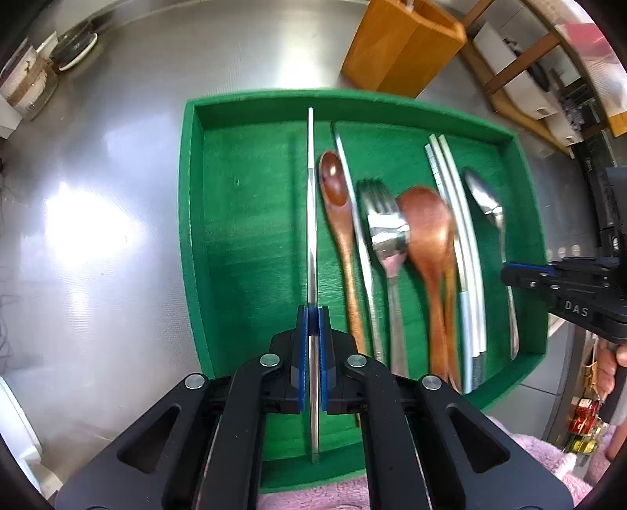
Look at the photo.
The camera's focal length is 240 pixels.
The spot at pixel (291, 288) nearer to the lens than the spot at pixel (500, 146)? Reply YES or NO. -> YES.
The spot at pixel (297, 361) nearer to the lens than the spot at pixel (304, 161)? Reply YES or NO. -> YES.
The spot at pixel (321, 228) nearer to the lens than the spot at pixel (290, 355)? Reply YES or NO. -> NO.
what is distance of the spot at pixel (189, 94) to the camera
[m] Leave out the unit. -> 0.161
how far is the spot at pixel (304, 161) from the spot at pixel (500, 146) in real life
[m] Leave out the unit. -> 0.241
